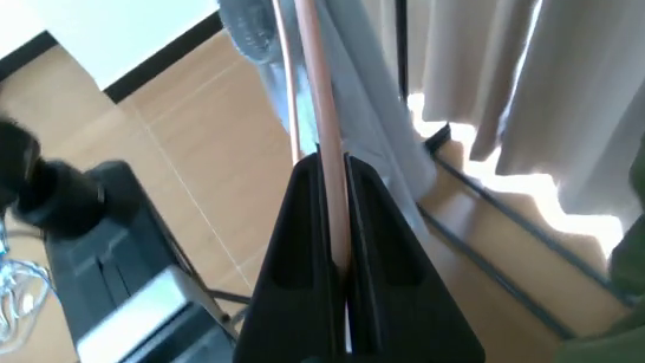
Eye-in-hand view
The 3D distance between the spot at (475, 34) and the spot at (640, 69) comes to 285 mm.
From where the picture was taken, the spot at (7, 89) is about 2152 mm away.
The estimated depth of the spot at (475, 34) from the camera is 785 mm.
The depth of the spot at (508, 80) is 815 mm.
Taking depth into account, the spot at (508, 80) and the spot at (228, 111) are 1110 mm apart.
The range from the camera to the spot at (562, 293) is 934 mm.
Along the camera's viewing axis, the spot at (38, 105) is 1986 mm out.
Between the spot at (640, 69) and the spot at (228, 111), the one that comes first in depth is the spot at (640, 69).
